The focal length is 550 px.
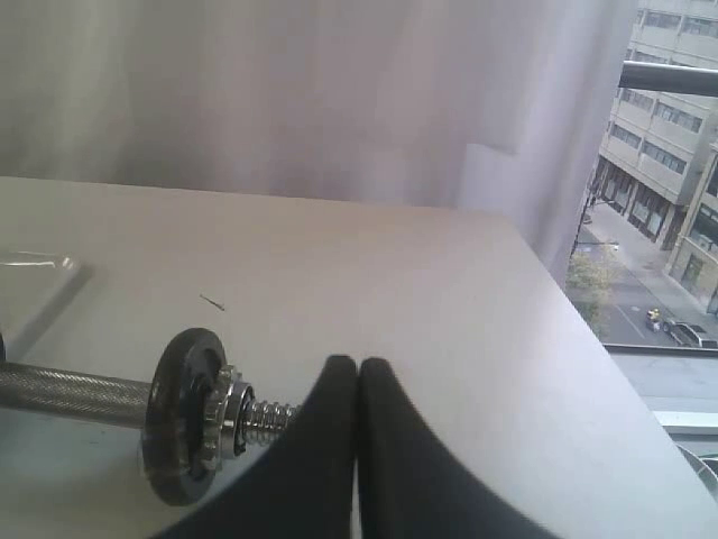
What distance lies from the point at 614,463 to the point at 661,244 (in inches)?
67.54

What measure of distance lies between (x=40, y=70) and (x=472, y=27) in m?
0.556

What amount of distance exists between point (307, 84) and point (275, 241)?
234 mm

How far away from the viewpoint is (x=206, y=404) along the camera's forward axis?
29.7 cm

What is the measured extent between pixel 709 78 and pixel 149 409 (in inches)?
54.44

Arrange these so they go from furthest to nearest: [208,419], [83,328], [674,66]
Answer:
[674,66] > [83,328] > [208,419]

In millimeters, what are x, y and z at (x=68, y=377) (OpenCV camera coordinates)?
(-169, 77, 328)

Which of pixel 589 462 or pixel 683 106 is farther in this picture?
pixel 683 106

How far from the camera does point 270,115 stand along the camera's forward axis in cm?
74.8

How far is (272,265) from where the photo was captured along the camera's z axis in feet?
1.896

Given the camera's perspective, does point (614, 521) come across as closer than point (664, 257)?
Yes

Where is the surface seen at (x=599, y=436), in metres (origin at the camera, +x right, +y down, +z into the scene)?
(0.168, 0.132, 0.387)

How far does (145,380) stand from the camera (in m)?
0.405

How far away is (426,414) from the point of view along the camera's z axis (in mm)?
392

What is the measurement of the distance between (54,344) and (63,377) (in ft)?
0.412

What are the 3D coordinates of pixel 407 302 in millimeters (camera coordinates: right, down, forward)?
(48, 54, 530)

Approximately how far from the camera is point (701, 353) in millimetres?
1815

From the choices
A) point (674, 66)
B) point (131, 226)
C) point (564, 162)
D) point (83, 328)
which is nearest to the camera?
point (83, 328)

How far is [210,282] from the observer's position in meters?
0.538

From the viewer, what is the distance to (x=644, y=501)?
338mm

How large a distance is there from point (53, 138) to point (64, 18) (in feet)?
0.520

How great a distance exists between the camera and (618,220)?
1831 mm

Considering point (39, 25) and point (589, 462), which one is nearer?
point (589, 462)
